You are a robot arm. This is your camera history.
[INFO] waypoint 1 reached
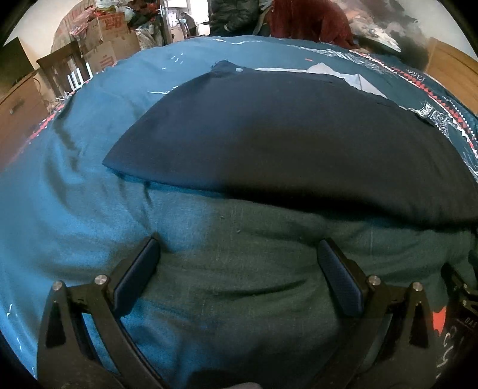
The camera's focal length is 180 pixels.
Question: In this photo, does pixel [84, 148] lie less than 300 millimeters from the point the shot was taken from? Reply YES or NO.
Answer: YES.

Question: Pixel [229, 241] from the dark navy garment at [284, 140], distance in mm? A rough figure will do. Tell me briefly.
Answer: roughly 75 millimeters

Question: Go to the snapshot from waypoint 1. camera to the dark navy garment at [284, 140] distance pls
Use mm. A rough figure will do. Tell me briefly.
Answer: About 119 millimeters.

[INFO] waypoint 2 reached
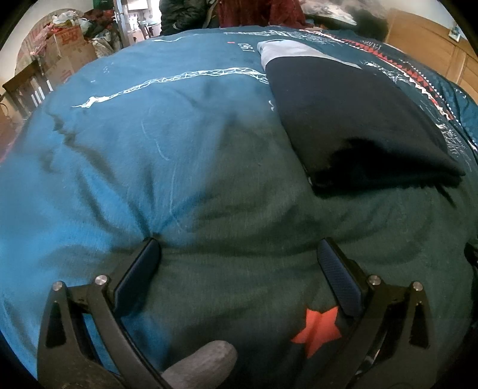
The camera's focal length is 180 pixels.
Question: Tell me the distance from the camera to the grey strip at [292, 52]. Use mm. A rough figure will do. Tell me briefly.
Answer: About 237 millimeters from the camera.

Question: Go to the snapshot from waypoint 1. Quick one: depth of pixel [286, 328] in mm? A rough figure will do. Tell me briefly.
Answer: Pixel [286, 328] sits about 75 millimeters away.

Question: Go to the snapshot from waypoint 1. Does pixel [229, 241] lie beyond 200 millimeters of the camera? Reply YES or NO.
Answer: NO.

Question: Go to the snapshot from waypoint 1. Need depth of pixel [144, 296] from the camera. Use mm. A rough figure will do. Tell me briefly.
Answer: That's 82 millimeters.

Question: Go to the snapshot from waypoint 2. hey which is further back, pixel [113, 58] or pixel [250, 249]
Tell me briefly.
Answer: I'd go with pixel [113, 58].

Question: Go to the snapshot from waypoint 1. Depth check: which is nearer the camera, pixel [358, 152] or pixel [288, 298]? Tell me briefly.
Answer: Pixel [288, 298] sits closer.

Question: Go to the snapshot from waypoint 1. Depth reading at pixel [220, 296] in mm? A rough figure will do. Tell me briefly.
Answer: About 87 millimeters.

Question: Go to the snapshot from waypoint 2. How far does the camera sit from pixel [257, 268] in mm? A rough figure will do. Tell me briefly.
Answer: It's about 93 millimeters away.

